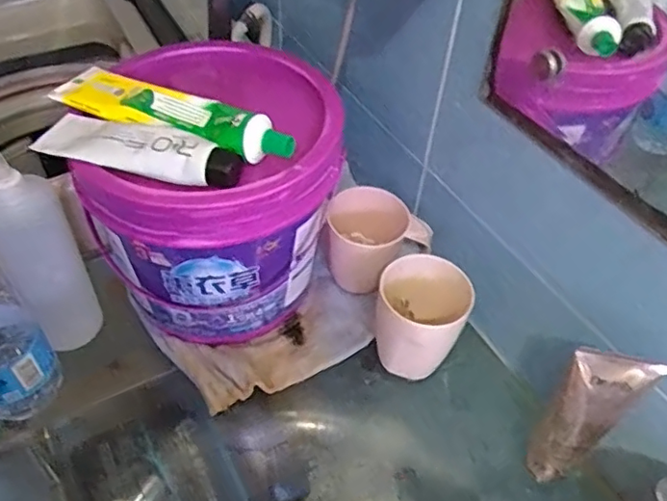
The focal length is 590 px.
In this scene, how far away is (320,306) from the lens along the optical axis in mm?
610

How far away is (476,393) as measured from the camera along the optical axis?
0.56 meters

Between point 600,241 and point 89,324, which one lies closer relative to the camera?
point 600,241

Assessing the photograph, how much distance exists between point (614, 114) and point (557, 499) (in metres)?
0.38

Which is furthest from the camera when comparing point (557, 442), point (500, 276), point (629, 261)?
point (500, 276)

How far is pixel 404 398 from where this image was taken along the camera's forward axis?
565mm

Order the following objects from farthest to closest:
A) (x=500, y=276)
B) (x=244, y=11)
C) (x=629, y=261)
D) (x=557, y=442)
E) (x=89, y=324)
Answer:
(x=244, y=11), (x=500, y=276), (x=89, y=324), (x=557, y=442), (x=629, y=261)

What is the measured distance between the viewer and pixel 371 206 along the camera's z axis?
60.0 cm

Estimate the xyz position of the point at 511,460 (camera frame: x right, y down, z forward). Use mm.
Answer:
(157, 185, 537)

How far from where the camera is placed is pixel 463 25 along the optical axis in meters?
0.49

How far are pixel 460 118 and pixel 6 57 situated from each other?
0.92 metres

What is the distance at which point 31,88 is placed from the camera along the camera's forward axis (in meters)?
1.12

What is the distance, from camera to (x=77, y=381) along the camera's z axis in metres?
0.56

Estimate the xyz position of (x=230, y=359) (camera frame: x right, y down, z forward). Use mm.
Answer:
(-98, 103, 558)

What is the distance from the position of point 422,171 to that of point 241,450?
32.1 cm

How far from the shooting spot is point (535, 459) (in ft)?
1.69

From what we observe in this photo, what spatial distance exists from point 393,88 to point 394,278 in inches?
7.46

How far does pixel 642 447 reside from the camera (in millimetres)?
487

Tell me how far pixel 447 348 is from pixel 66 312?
13.50 inches

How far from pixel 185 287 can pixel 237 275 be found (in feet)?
0.15

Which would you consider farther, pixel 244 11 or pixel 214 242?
pixel 244 11

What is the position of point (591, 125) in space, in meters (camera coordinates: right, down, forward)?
(0.265, -0.128, 0.629)

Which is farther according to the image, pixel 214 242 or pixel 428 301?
pixel 428 301
